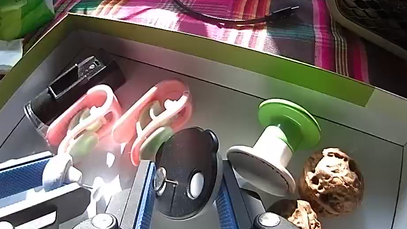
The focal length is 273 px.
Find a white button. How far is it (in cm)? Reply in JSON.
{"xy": [196, 185], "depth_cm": 10.0}
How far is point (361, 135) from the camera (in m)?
0.125
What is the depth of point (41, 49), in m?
0.174
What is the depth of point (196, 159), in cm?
10.5
